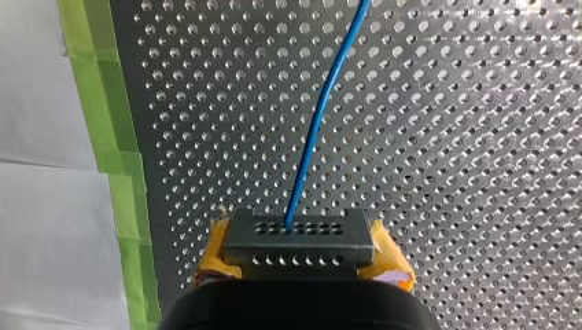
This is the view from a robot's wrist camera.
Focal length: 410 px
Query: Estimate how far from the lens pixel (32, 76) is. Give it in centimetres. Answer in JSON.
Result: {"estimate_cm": 40.9}
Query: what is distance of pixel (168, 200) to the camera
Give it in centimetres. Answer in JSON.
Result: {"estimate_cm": 44.9}
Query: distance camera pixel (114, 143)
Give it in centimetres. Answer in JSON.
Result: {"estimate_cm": 42.8}
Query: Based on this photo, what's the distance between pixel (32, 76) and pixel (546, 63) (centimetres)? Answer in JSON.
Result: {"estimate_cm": 47.4}
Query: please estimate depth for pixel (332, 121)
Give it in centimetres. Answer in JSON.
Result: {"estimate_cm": 39.0}
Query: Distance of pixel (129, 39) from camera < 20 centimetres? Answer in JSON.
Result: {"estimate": false}
